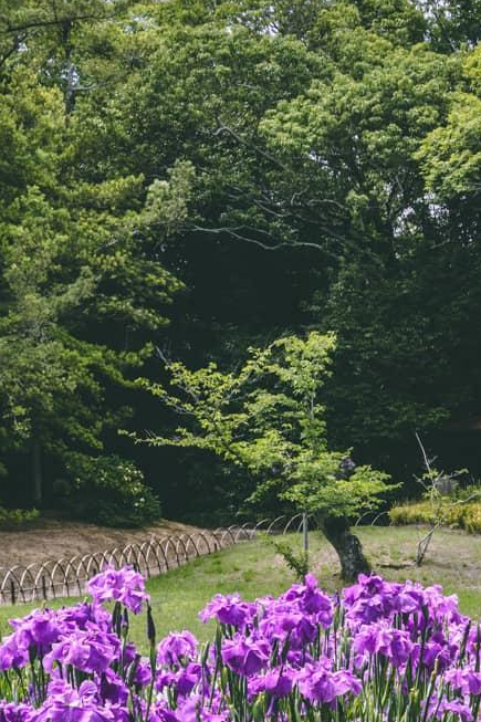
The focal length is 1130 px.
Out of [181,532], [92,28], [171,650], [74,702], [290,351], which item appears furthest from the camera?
[92,28]

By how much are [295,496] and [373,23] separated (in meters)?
18.7

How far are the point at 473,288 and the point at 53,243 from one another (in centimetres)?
974

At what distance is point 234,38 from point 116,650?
23761mm

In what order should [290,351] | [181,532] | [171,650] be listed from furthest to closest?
[181,532] → [290,351] → [171,650]

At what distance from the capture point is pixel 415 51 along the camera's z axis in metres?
25.9

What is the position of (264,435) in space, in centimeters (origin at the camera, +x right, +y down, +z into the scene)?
(37, 110, 1664)

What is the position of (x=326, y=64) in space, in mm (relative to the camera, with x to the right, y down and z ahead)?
(1946, -6597, 25466)

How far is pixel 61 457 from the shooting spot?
75.1ft

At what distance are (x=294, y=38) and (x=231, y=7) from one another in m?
1.84

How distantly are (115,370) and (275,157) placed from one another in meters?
6.66

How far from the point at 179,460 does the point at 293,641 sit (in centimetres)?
2219

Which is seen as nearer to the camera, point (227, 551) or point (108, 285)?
point (227, 551)

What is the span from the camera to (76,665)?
9.14 feet

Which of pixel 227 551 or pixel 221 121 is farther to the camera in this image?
pixel 221 121

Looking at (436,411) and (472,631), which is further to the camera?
(436,411)

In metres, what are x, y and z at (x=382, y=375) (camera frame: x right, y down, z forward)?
(3.16, 0.32, 25.00)

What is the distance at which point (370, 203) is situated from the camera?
82.8 ft

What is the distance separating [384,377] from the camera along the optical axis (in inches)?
985

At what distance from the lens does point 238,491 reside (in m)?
24.6

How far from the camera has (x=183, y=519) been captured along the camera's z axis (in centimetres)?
2549

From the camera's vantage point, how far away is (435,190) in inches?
902

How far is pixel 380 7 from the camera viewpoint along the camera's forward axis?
95.4 feet
